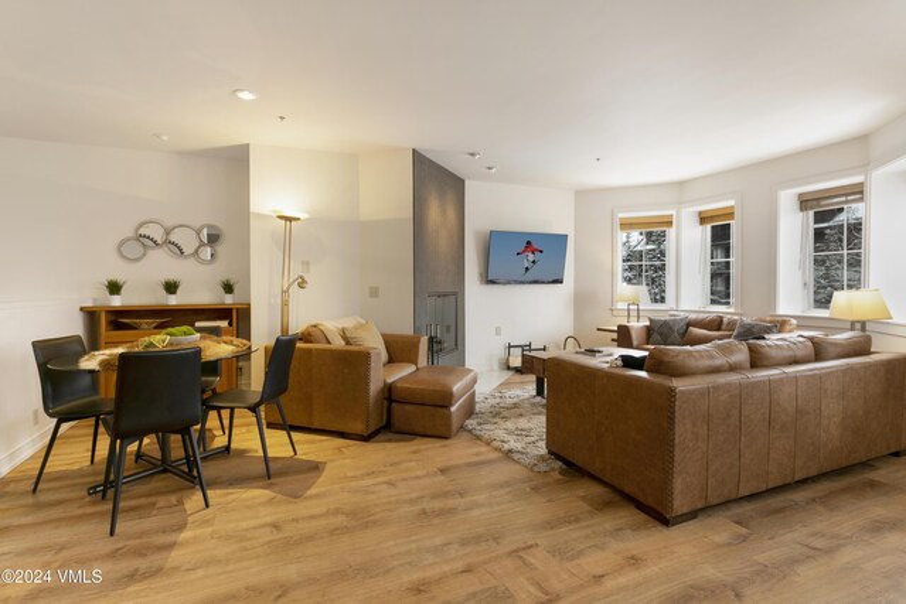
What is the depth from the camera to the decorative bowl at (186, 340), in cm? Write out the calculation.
Opposite edges: (169, 343), (200, 338)
Actual size parallel to the image plane ≈ 19.5 cm
Size in pixels = √((200 − 169)² + (343 − 338)²) = 31 px
Focal length ≈ 450 px
Depth = focal length × actual size / size in pixels = 450 × 19.5 / 31 = 283.1 cm
